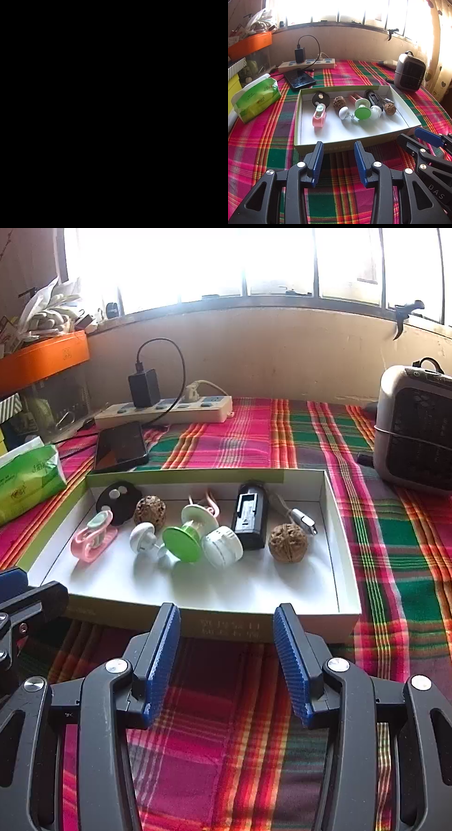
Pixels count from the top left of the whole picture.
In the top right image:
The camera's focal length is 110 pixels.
<question>distance camera the green tissue pack at [256, 98]</question>
<answer>Around 0.204 metres.</answer>
<question>In this picture, how far from the camera is the pink clip at [319, 115]?</question>
<answer>Around 0.198 metres.</answer>
<question>At what distance from the camera does the phone at [299, 79] appear?</question>
<answer>Around 0.320 metres.</answer>
<question>Which is the more distant of the green suction cup at [362, 113] and the spot at pixel [378, 30]?</question>
<answer>The spot at pixel [378, 30].</answer>
<question>Camera-to-black disc at [321, 99] range?</question>
<answer>Around 0.225 metres.</answer>
<question>In terms of depth, which comes first from the camera: the spot at pixel [337, 155] or the spot at pixel [325, 192]?</question>
<answer>The spot at pixel [325, 192].</answer>
<question>For the spot at pixel [369, 165] and the spot at pixel [392, 117], whose distance to the camera is larger?</question>
<answer>The spot at pixel [392, 117].</answer>
